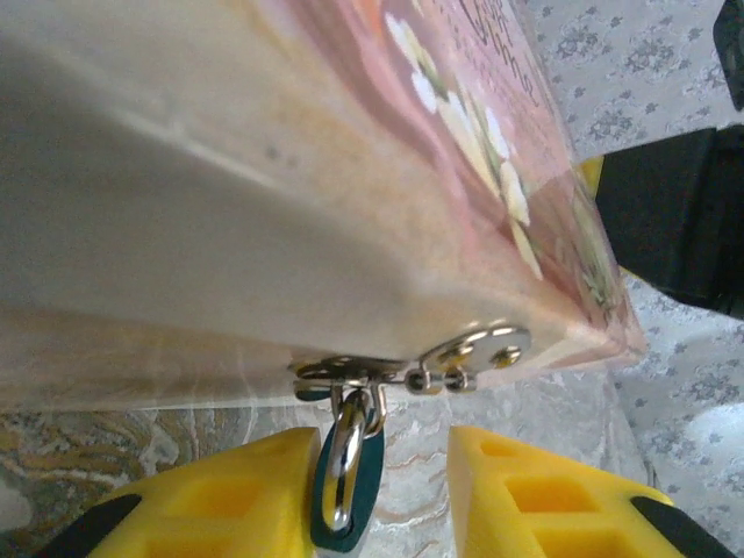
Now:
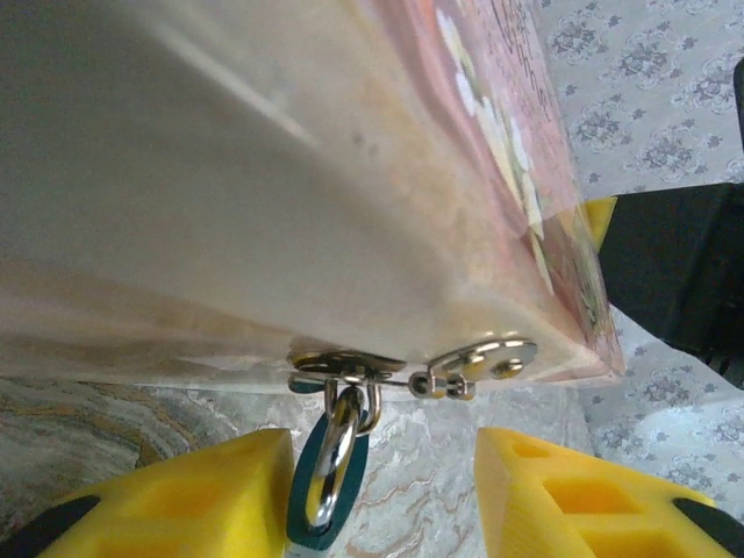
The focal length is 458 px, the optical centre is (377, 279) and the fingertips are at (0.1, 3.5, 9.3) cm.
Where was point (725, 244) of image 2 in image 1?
[718, 188]
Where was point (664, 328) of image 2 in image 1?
[666, 277]
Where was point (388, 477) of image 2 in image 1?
[408, 443]
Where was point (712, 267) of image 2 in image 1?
[708, 212]
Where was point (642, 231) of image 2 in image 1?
[632, 185]
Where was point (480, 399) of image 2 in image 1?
[505, 386]
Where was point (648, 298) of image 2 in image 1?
[645, 249]
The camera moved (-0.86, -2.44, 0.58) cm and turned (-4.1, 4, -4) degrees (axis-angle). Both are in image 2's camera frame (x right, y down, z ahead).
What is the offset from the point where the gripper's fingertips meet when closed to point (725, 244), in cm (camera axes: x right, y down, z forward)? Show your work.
Same point in image 1: (718, 188)
Lens distortion: small
With the camera's turn undone = (718, 188) rotated by (4.1, -4, 4) degrees = (681, 181)
Shift in y = 181 - 244 = -63 px
Pixels from centre = 181 - 279 = -98 px
Depth = (focal length * move down - pixels from centre * move ahead) / shift = (458 * (-2.44) - (-98) * 0.58) / (-63) = (-1117.52 - (-56.84)) / (-63) = -1060.68 / (-63) = 16.8 cm
Right of the camera ≈ 13.0 cm
Down from the camera ≈ -1.3 cm
From the fingertips = (right, down, depth) - fingertips = (13.0, -1.3, 16.8) - (0.1, 3.5, 9.3) = (12.9, -4.8, 7.5) cm
Between the fingers? no
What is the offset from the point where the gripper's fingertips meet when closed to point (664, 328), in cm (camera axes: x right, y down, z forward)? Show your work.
Same point in image 1: (666, 277)
Lens distortion: small
With the camera's turn undone = (666, 277) rotated by (4.1, -4, 4) degrees = (624, 263)
Shift in y = 263 - 328 = -65 px
Pixels from centre = 263 - 279 = -16 px
Depth = (focal length * move down - pixels from centre * move ahead) / shift = (458 * (-2.44) - (-16) * 0.58) / (-65) = (-1117.52 - (-9.28)) / (-65) = -1108.24 / (-65) = 17.0 cm
Right of the camera = (x - centre x) * depth / focal length = (664 - 377) * 17.0 / 458 = 10.7 cm
Down from the camera = (y - centre y) * depth / focal length = (328 - 279) * 17.0 / 458 = 1.8 cm
From the fingertips = (right, down, depth) - fingertips = (10.7, 1.8, 17.0) - (0.1, 3.5, 9.3) = (10.6, -1.7, 7.7) cm
Between the fingers? no
